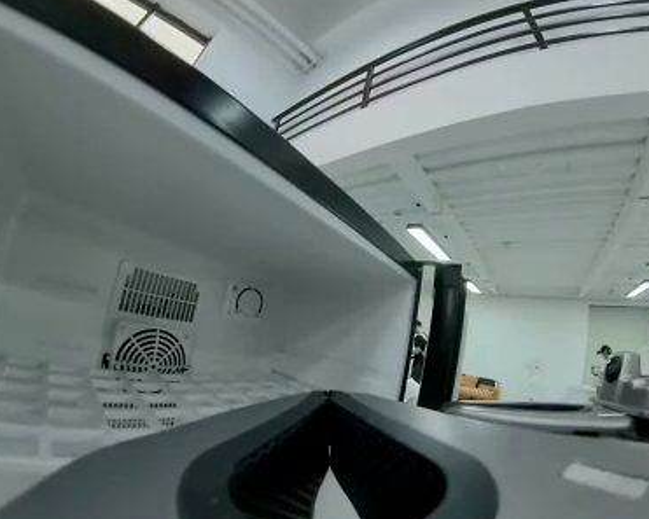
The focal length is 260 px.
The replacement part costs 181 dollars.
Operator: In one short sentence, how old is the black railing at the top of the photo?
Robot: I can't tell the railing's age from a photo.
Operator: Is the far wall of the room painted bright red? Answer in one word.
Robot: No
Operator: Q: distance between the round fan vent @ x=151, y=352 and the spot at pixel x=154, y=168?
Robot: 21.8 centimetres
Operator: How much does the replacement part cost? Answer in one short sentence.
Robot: The replacement part costs 181 dollars.
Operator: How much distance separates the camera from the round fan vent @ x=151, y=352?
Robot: 24.2 centimetres
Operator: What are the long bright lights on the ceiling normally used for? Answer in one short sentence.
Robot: They are used to light up the room.
